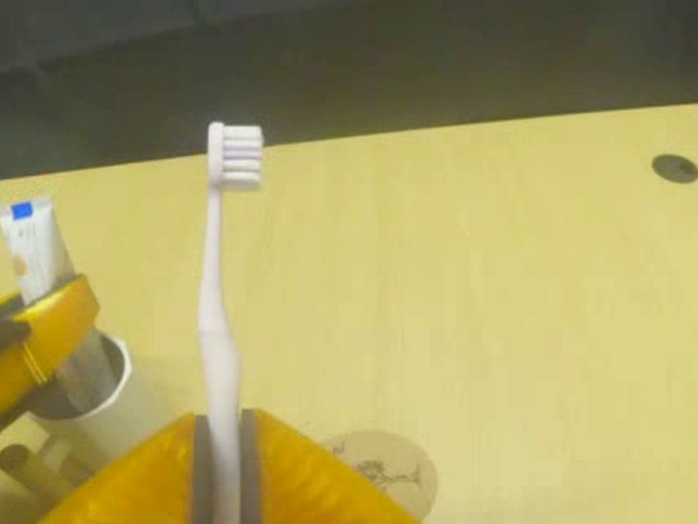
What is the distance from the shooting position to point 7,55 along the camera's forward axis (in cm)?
61.3

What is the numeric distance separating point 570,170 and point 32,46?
2.438 ft

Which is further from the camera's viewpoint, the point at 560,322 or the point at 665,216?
the point at 665,216

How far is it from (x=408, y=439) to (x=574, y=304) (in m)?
0.171

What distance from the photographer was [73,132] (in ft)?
2.311

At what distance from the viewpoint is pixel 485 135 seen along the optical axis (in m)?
0.596

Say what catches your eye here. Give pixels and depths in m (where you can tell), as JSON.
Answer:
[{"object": "toothbrush", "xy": [220, 362], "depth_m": 0.142}, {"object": "cup", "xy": [117, 409], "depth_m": 0.230}, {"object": "toothpaste", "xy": [35, 248]}]

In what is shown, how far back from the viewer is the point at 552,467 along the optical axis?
0.865ft

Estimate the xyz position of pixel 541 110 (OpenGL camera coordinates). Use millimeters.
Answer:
(251, 202, -610)

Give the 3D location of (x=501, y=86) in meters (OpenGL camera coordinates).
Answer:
(0.196, 0.231, -0.592)

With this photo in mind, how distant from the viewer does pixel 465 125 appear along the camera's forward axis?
24.49 inches

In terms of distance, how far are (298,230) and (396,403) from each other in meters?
0.237

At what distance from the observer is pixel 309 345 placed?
0.368m

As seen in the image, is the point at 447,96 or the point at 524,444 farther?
the point at 447,96

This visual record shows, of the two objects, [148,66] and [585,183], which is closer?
[585,183]

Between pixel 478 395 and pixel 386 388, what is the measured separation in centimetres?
5.8

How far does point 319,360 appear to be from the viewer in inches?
13.91

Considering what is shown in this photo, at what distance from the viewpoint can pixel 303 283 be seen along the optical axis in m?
0.430
